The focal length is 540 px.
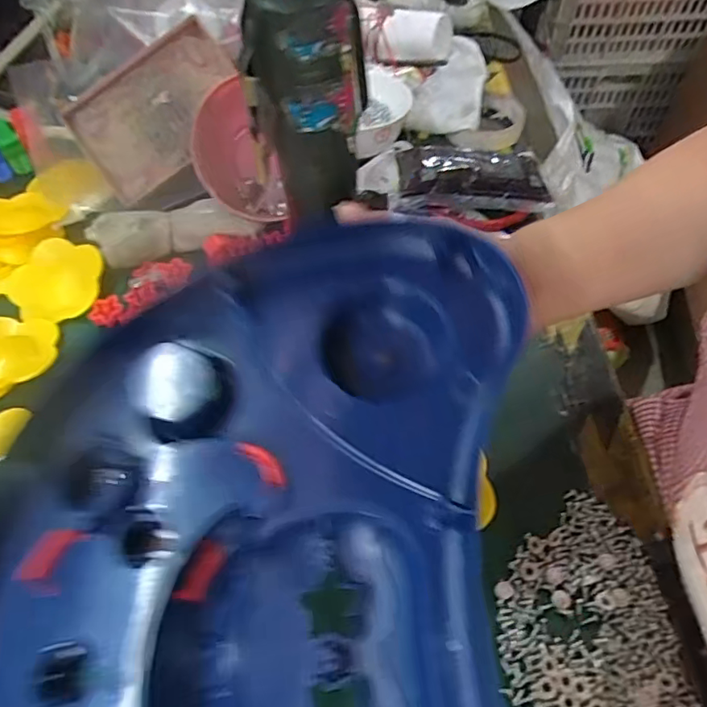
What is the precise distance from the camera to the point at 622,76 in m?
1.300

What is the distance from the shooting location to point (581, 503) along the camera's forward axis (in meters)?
0.346

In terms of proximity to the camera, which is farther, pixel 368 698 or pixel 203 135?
pixel 203 135

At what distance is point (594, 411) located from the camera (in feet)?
1.261

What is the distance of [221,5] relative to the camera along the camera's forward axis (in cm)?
48.3

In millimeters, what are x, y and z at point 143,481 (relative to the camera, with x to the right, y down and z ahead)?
(-84, 51, 214)

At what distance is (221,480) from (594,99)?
1472 millimetres

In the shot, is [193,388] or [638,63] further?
[638,63]

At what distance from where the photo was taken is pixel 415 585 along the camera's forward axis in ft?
0.629

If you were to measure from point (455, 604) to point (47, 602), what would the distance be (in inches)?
5.77

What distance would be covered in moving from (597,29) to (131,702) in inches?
58.37

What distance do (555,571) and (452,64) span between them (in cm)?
53.1

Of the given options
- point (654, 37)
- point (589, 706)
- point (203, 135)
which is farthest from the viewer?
point (654, 37)

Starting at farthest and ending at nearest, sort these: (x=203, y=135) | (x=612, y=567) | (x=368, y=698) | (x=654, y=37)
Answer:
(x=654, y=37), (x=203, y=135), (x=612, y=567), (x=368, y=698)

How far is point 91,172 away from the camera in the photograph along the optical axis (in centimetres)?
49.3

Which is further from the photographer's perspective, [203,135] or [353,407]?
[203,135]

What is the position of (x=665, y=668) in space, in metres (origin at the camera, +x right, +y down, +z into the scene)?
(0.165, 0.167, 0.290)

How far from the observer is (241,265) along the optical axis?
0.791ft

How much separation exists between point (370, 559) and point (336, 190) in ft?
0.568

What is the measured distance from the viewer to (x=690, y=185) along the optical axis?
0.985 ft

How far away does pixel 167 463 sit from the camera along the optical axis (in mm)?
217

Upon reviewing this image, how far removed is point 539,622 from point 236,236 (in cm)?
35.9

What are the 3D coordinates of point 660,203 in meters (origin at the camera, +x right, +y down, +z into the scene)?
(0.170, -0.083, 0.299)
